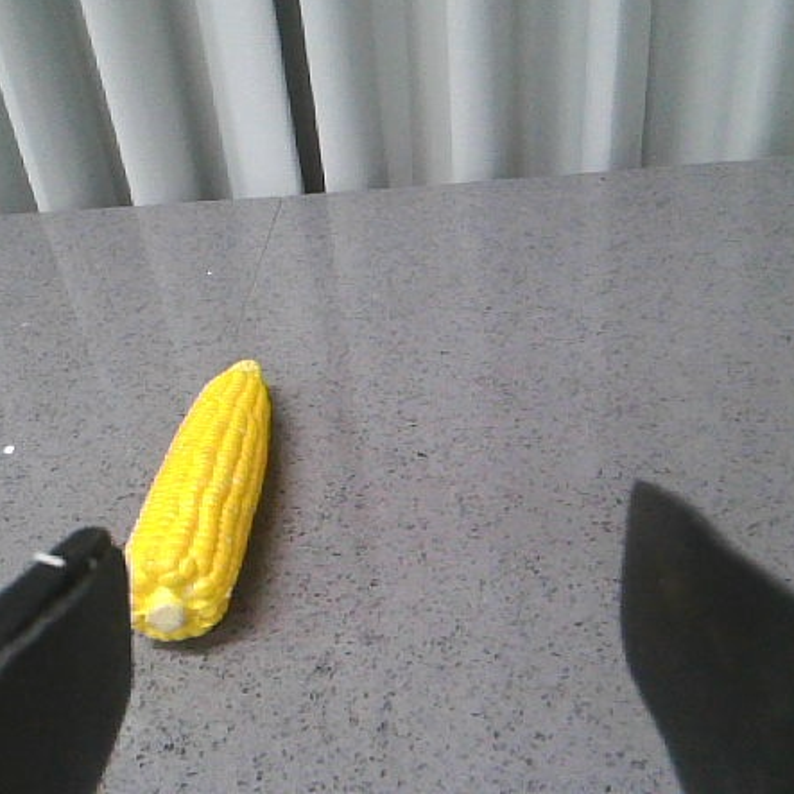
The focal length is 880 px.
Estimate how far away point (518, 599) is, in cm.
37.1
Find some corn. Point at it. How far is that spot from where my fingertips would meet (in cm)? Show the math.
Where the fingertips would meet: at (386, 585), depth ≈ 11.7 cm
Corn: at (192, 529), depth ≈ 35.8 cm
Forward = object depth - fingertip depth = 35.8 - 11.7 = 24.1 cm
Right of the fingertips ≈ -7.2 cm
Down from the fingertips ≈ 4.4 cm
Distance = √(forward² + right² + down²) = √(24.1² + (-7.2)² + 4.4²) = 25.5 cm
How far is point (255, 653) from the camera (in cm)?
36.1
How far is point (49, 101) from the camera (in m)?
0.750
